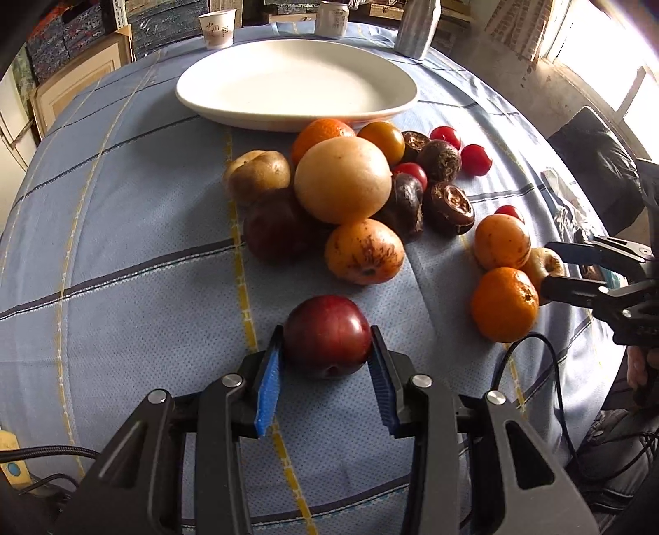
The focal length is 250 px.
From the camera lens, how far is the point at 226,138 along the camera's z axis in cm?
18.6

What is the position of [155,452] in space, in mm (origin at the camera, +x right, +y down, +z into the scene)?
(-44, 47, 41)

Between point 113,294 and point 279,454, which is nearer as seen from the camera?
point 279,454

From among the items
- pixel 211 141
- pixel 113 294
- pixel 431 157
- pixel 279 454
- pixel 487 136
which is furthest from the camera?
pixel 487 136

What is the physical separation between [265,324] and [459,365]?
0.117m

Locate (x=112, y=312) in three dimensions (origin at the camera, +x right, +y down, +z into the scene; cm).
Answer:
(-13.7, 2.6, 11.8)

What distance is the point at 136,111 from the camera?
20.5 centimetres

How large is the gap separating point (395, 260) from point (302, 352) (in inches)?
2.44

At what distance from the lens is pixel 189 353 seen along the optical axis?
118 millimetres

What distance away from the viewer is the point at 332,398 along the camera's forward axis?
119 mm

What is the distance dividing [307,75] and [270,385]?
1.052 ft

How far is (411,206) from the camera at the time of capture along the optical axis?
13.1 cm

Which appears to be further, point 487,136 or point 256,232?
point 487,136

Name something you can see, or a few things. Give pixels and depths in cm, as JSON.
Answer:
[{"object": "dark plum", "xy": [327, 339], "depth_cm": 9.6}, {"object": "plate", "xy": [297, 88], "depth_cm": 22.0}]

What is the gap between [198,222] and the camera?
0.494 feet

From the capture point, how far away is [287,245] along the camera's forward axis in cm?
12.5

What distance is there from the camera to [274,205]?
122mm

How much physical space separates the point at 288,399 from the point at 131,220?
0.165 meters
